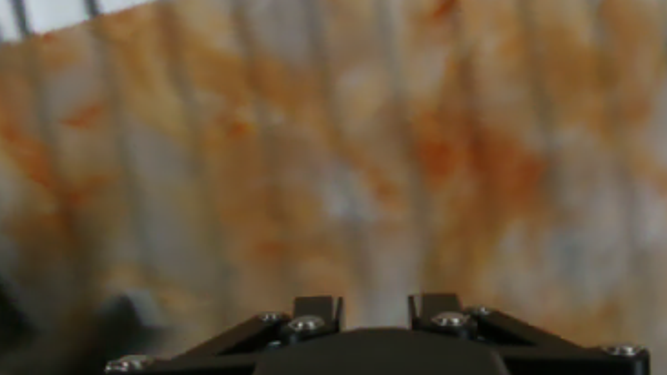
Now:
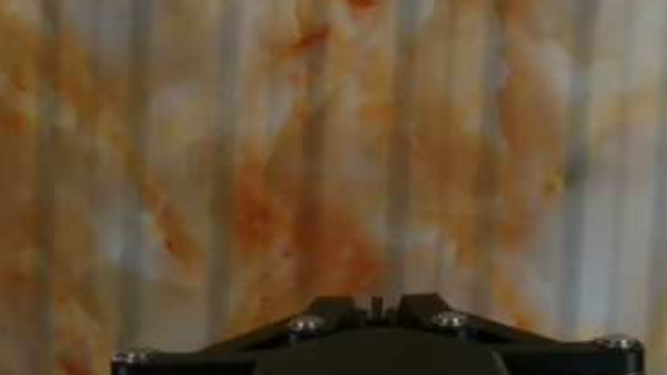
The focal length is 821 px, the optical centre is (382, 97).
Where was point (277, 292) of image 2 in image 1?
[467, 207]
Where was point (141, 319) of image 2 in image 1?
[369, 255]
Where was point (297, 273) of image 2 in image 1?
[480, 189]
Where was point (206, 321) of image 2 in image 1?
[418, 243]
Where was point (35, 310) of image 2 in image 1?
[292, 268]
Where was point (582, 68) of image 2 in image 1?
out of view
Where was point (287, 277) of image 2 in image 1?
[472, 194]
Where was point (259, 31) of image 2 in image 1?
[405, 10]
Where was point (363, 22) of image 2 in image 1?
out of view
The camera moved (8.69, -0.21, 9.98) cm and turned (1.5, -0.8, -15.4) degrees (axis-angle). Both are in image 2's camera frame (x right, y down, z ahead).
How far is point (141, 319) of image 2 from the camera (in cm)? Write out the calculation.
Same point in image 1: (369, 255)
Lens distortion: small
Corrected for the turn = (369, 255) rotated by (-1.5, 0.8, 15.4) degrees = (336, 269)
Disparity in x = 336 - 141 = 195 px
Pixels from centre = 336 - 382 = -46 px
Depth = (focal length * move right - pixels from centre * move ahead) / disparity = (821 * 8.69 - (-46) * 9.98) / 195 = (7134.49 - (-459.08)) / 195 = 7593.57 / 195 = 38.9 cm
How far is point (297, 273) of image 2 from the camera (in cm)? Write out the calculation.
Same point in image 1: (480, 189)
Lens distortion: small
Corrected for the turn = (480, 189) rotated by (-1.5, 0.8, 15.4) degrees = (461, 235)
Disparity in x = 461 - 297 = 164 px
Pixels from centre = 461 - 382 = 79 px
Depth = (focal length * move right - pixels from centre * move ahead) / disparity = (821 * 8.69 - 79 * 9.98) / 164 = (7134.49 - 788.42) / 164 = 6346.07 / 164 = 38.7 cm
